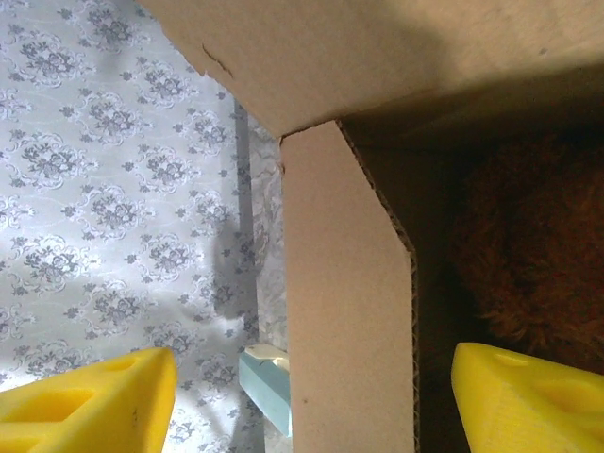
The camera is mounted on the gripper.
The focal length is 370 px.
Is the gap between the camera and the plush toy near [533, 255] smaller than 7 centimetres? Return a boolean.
False
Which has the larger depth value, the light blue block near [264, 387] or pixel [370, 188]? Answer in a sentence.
Of the light blue block near [264, 387] and pixel [370, 188], the camera is farther from the light blue block near [264, 387].
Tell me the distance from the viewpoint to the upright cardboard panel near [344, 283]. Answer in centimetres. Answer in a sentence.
The photo places the upright cardboard panel near [344, 283] at a depth of 10.8 centimetres.
